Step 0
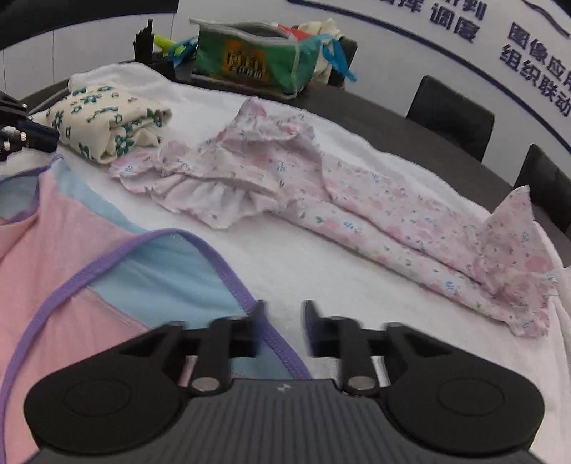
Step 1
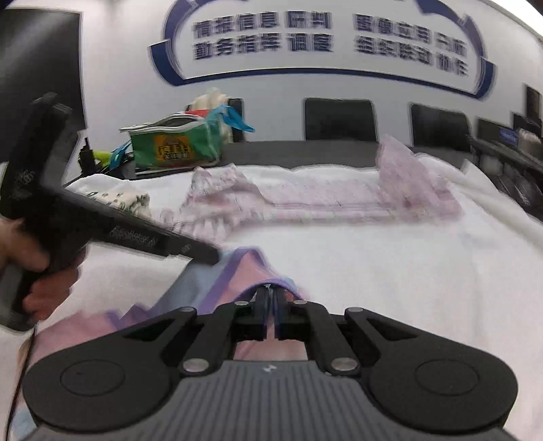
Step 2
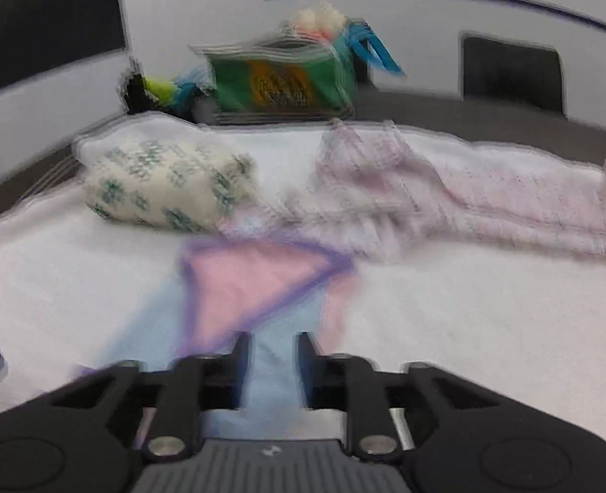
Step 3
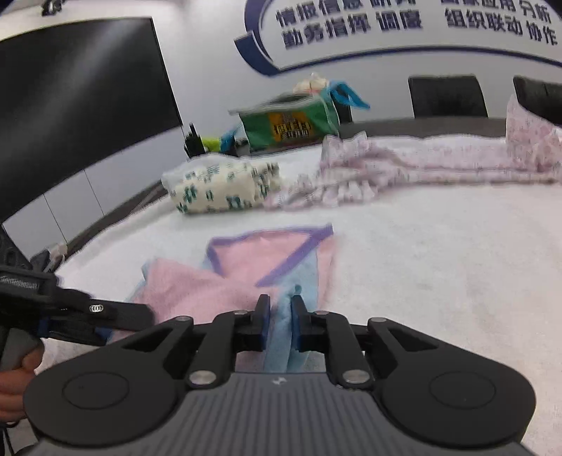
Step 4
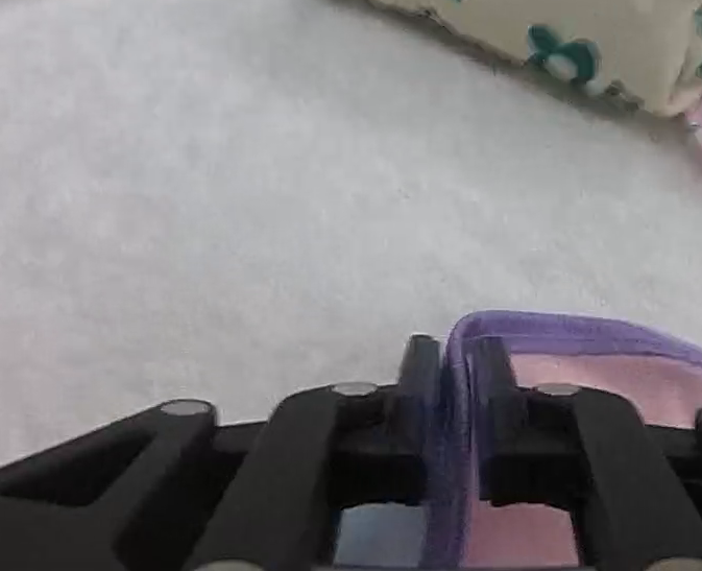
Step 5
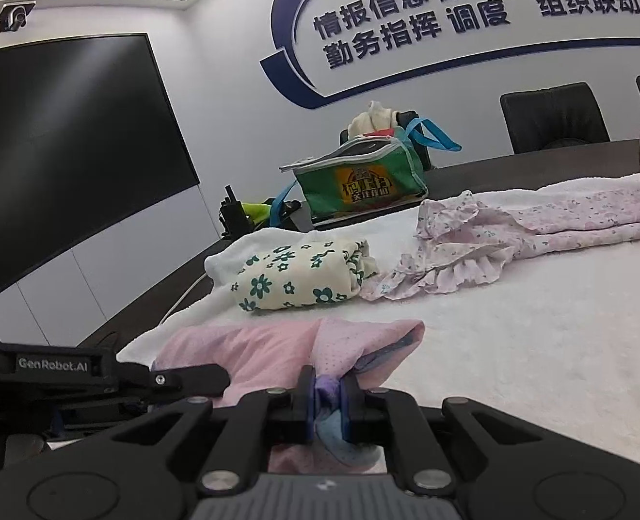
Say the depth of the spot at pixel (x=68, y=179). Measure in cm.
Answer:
173.5 centimeters.
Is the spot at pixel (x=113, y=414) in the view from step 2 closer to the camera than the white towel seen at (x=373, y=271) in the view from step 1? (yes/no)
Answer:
Yes.
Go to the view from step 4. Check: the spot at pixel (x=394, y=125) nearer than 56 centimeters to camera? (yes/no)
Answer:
Yes.
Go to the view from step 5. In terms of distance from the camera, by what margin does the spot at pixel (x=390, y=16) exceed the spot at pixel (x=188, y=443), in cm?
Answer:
205.4 centimeters.
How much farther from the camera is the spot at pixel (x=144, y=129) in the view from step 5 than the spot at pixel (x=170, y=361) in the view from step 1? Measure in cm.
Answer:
219.0 centimeters.
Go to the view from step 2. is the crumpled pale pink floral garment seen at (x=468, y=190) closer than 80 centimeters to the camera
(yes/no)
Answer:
Yes.
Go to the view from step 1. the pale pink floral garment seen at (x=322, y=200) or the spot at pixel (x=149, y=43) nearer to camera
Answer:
The pale pink floral garment seen at (x=322, y=200).
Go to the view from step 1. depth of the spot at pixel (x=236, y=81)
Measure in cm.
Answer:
219.2 centimeters.
